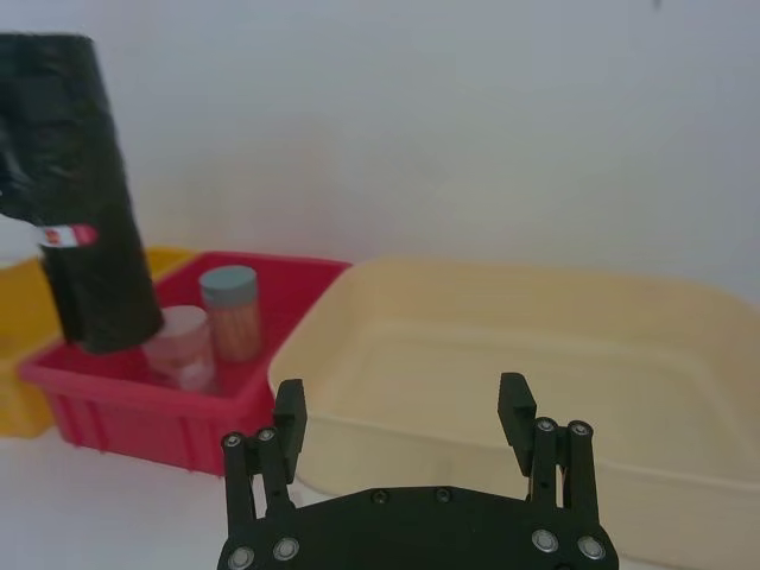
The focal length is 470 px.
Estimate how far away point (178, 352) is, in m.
0.361
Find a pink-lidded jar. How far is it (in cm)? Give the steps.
Location: (182, 344)
Edge pixels: (169, 378), (204, 312)
Span in pixels = √((204 - 169)² + (378 - 312)²) = 75 px
Physical span ≈ 5.8 cm
Depth = focal length × physical span / span in pixels = 470 × 5.8 / 75 = 36.3 cm
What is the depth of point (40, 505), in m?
0.307
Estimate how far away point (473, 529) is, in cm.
10.2
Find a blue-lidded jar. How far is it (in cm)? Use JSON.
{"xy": [228, 311], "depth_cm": 41.4}
